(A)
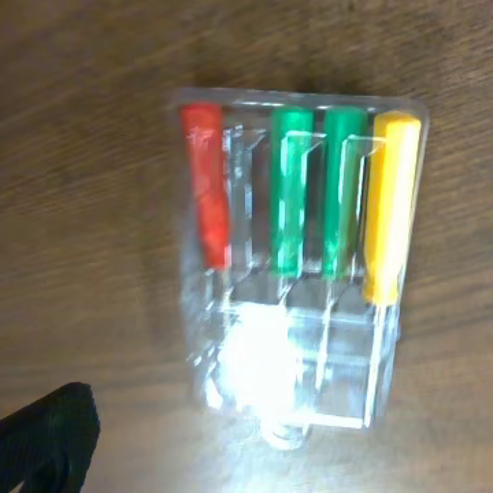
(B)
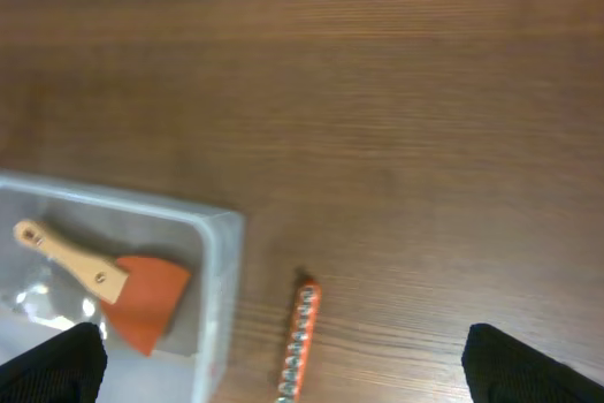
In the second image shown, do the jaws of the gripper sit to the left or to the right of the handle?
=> Right
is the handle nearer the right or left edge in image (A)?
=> Right
